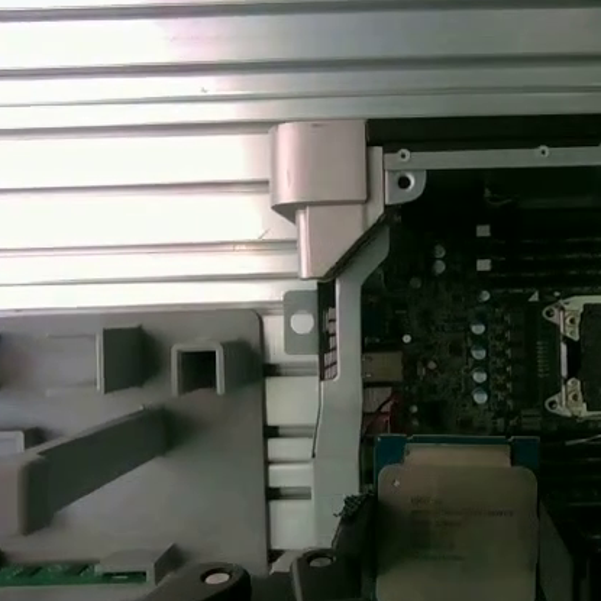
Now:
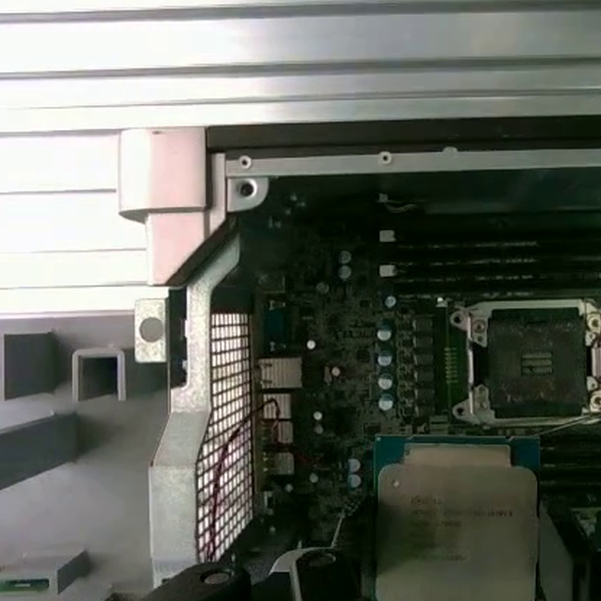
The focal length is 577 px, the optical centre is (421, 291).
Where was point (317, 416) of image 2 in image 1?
[413, 409]
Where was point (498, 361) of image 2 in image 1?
[590, 354]
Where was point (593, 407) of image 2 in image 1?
out of view
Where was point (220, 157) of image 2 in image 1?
[378, 150]
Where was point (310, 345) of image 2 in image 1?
[406, 339]
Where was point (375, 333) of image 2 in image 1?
[468, 327]
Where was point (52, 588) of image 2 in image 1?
[150, 581]
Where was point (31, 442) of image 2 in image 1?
[131, 435]
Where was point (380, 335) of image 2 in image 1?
[474, 329]
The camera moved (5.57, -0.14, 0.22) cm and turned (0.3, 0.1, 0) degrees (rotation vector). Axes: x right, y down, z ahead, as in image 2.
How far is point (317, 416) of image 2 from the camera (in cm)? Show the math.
Match in image 1: (413, 409)
Lens distortion: small
With the camera's turn undone = (413, 409) rotated by (-0.3, -0.1, 0) degrees = (412, 412)
Parallax in x = 412 - 317 = 95 px
Pixels from centre = 412 - 421 = -9 px
Depth = (focal length * move right - pixels from centre * move ahead) / parallax = (577 * 5.57 - (-9) * 0.22) / 95 = (3213.89 - (-1.98)) / 95 = 3215.87 / 95 = 33.9 cm
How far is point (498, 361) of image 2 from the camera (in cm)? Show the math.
Match in image 1: (590, 354)
Lens distortion: small
With the camera's turn undone = (590, 354) rotated by (-0.3, -0.1, 0) degrees = (589, 357)
Parallax in x = 589 - 498 = 91 px
Pixels from centre = 589 - 421 = 168 px
Depth = (focal length * move right - pixels from centre * move ahead) / parallax = (577 * 5.57 - 168 * 0.22) / 91 = (3213.89 - 36.96) / 91 = 3176.93 / 91 = 34.9 cm
